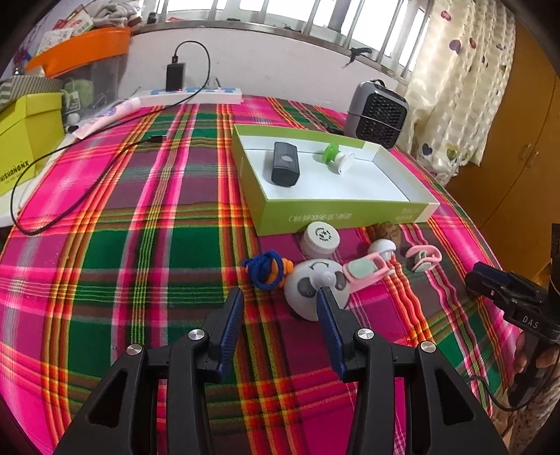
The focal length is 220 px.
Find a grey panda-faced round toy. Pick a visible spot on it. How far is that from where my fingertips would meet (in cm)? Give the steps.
Where the fingertips would meet: at (279, 294), depth ≈ 13.1 cm
Grey panda-faced round toy: at (314, 274), depth ≈ 13.0 cm
Forward = object depth - fingertip depth = 13.0 - 13.1 = -0.1 cm
Right of the fingertips ≈ 2.1 cm
Down from the fingertips ≈ -1.3 cm
Total distance = sqrt(forward^2 + right^2 + down^2) = sqrt((-0.1)^2 + 2.1^2 + (-1.3)^2) = 2.5 cm
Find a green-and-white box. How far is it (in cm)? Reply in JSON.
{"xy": [378, 190], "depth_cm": 26.7}
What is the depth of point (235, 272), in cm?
14.2
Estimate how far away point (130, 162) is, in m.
0.195
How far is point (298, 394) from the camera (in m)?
0.098
